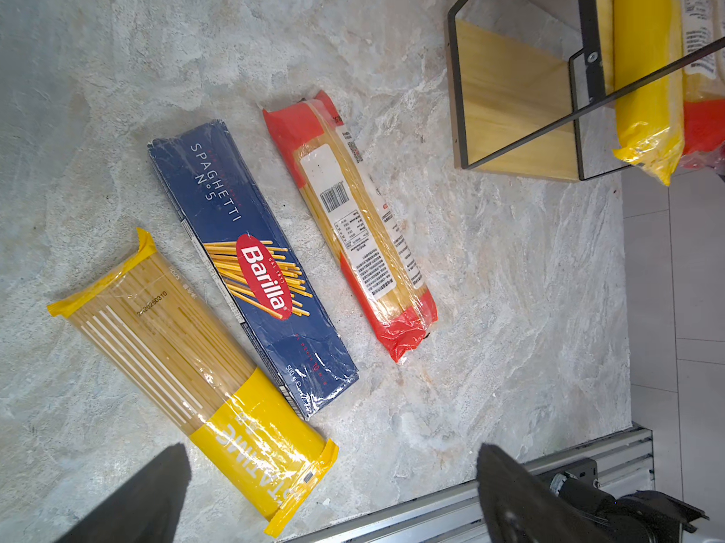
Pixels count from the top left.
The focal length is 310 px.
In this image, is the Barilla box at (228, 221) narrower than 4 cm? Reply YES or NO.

NO

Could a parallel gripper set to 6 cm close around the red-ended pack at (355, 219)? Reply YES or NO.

NO

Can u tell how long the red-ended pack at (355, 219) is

It measures roughly 28.8 cm.

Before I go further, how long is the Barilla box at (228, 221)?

I make the Barilla box at (228, 221) about 26.8 cm.

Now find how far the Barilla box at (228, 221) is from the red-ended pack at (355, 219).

approx 13.8 cm

